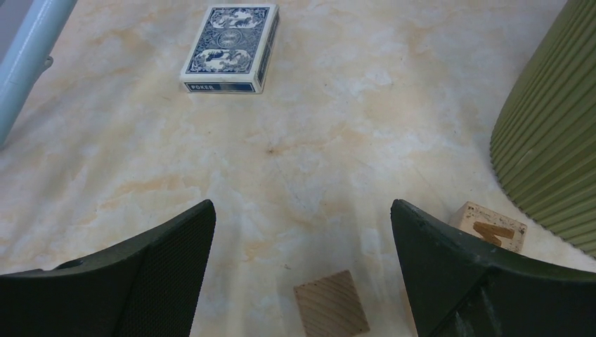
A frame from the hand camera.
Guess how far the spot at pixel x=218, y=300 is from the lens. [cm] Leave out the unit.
18.1
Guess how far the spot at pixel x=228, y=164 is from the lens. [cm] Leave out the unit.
22.2
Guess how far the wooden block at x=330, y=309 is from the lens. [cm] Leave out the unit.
14.4
